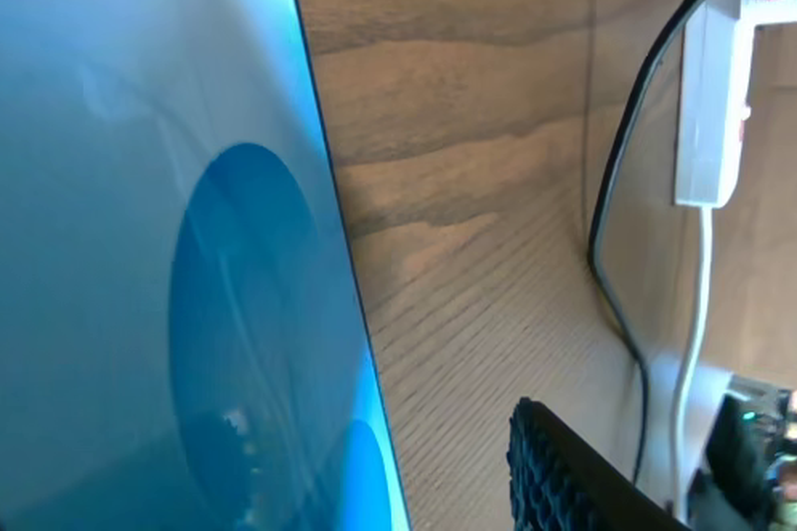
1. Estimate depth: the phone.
7.7 cm
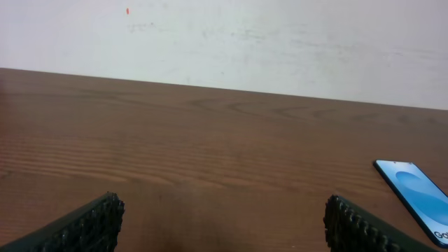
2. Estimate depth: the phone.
33.3 cm
